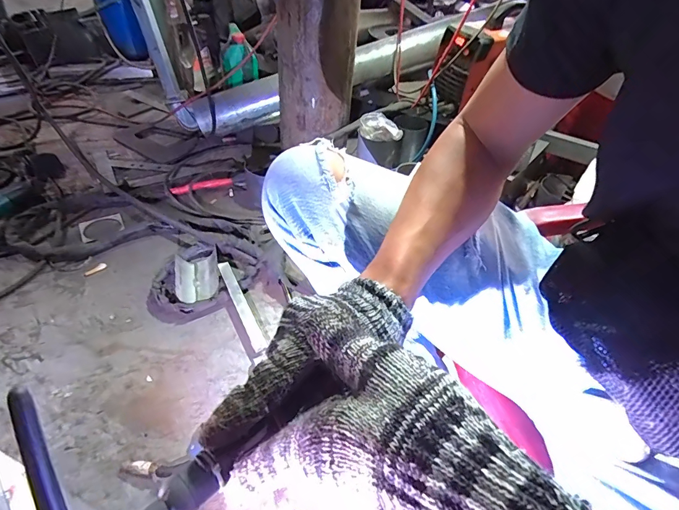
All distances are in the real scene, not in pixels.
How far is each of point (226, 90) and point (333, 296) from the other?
1259 mm

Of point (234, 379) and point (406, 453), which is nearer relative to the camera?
point (406, 453)

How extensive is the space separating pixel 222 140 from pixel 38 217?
2.018ft

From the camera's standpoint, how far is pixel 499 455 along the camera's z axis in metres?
0.15

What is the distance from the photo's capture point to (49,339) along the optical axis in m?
0.77

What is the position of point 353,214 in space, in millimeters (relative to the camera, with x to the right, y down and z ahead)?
(16, -47, 442)

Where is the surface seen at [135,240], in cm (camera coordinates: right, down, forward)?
(-53.0, -3.8, 99.1)

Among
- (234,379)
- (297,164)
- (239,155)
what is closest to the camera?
(297,164)

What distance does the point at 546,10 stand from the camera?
0.965 ft

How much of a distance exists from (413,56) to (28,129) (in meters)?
1.46

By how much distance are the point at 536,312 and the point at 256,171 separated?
0.90 metres

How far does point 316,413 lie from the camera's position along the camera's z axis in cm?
20.3

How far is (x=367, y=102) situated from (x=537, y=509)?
1546mm

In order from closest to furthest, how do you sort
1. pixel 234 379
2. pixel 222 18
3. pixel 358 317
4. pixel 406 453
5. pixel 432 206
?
1. pixel 406 453
2. pixel 358 317
3. pixel 432 206
4. pixel 234 379
5. pixel 222 18

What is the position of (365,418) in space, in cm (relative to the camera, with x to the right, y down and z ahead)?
(1.2, 7.7, 18.0)

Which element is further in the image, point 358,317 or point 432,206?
point 432,206

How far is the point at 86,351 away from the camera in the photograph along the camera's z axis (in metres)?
0.75

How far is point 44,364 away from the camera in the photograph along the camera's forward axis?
730mm

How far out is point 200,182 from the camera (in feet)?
3.84

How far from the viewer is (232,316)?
32.98 inches

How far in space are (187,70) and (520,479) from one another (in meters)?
1.81

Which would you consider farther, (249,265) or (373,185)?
(249,265)

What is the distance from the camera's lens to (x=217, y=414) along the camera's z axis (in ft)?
0.81
